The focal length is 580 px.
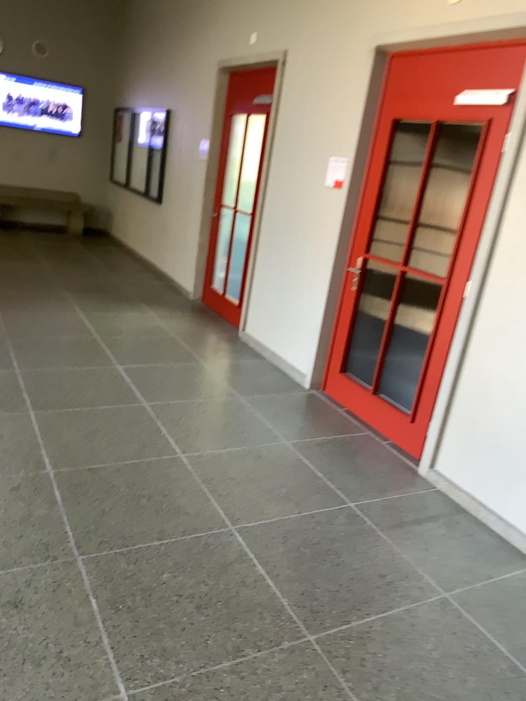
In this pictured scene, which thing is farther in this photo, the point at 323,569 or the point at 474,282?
the point at 474,282

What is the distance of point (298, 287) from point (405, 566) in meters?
2.57

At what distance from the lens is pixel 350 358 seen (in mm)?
4254

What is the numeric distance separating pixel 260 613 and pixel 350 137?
10.2 ft

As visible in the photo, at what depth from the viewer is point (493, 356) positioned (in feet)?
9.96

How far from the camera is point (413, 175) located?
150 inches

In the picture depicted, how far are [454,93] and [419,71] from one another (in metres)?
0.38

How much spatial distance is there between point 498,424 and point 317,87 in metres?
2.84

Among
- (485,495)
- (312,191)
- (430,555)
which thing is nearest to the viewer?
(430,555)

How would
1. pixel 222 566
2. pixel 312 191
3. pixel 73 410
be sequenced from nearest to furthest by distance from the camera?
pixel 222 566, pixel 73 410, pixel 312 191

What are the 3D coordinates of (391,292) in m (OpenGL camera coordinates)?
(0.84, 0.32, -3.77)

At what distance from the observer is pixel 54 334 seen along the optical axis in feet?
15.1

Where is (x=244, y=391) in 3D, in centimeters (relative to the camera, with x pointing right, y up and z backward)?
(-13, -35, -415)

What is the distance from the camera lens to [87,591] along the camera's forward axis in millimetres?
2133

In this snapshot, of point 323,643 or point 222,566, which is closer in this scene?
point 323,643

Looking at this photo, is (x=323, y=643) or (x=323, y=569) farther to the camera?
(x=323, y=569)

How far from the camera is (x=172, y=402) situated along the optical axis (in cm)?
379

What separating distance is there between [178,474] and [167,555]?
642 millimetres

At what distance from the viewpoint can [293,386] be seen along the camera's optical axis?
174 inches

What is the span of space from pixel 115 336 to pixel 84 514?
94.6 inches

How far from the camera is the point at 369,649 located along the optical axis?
6.84 feet

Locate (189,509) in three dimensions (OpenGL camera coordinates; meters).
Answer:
(-0.34, -0.78, -2.72)

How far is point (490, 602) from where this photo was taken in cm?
241
